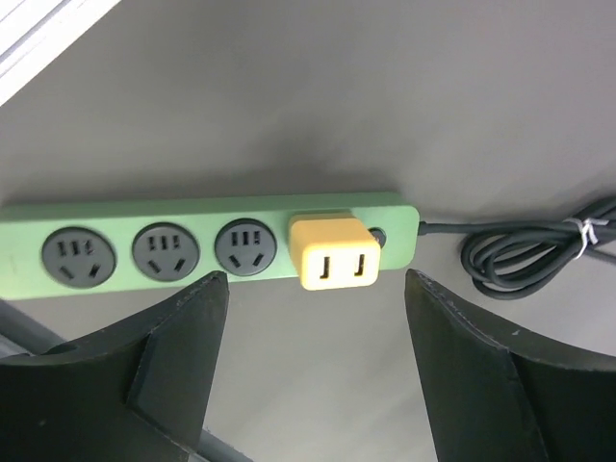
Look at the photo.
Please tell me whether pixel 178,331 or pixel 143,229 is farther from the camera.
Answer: I think pixel 143,229.
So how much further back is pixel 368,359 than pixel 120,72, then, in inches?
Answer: Looks like 4.5 in.
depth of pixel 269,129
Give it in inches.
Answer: Its depth is about 9.2 in.
